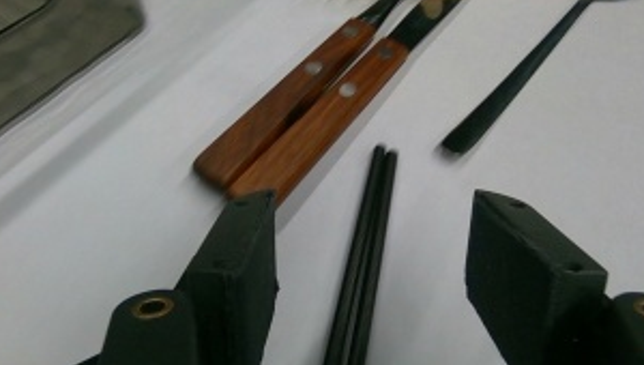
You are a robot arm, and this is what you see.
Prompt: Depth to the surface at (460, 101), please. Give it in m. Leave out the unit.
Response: 0.19

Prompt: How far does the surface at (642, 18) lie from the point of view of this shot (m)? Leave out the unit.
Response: 0.23

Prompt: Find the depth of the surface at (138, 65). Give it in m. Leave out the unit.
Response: 0.20

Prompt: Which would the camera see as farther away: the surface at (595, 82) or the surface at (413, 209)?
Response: surface at (595, 82)

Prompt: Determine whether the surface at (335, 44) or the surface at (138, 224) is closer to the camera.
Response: surface at (138, 224)

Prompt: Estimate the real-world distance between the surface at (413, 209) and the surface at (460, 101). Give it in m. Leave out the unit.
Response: 0.06

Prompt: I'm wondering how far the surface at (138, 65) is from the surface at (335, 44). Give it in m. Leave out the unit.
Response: 0.08

